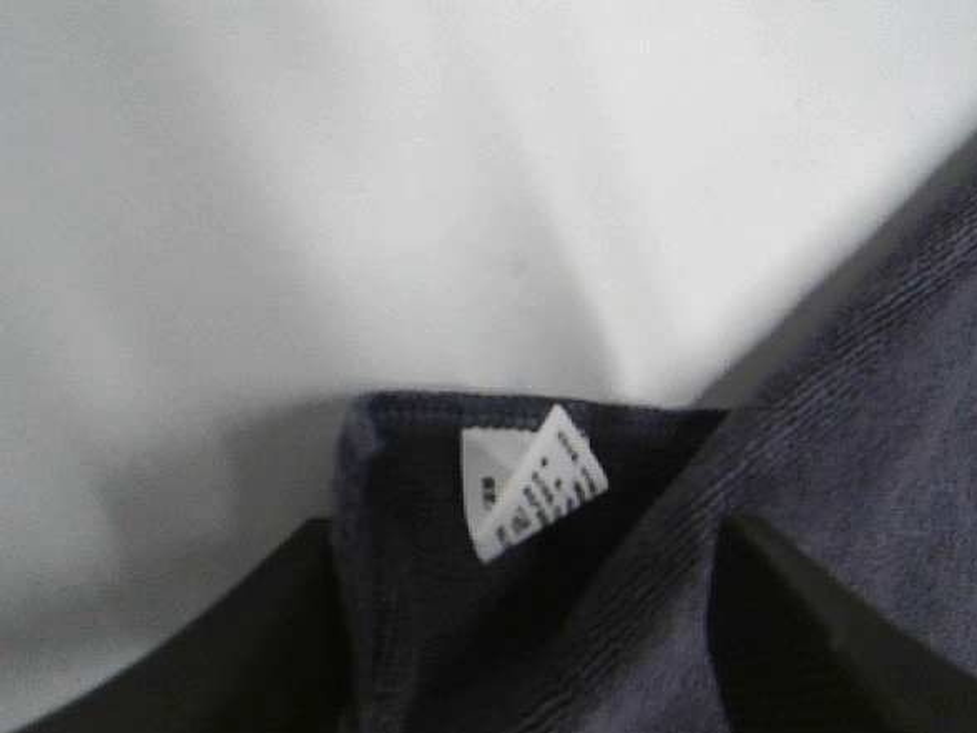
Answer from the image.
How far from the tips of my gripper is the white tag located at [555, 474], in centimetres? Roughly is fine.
Approximately 2 centimetres.
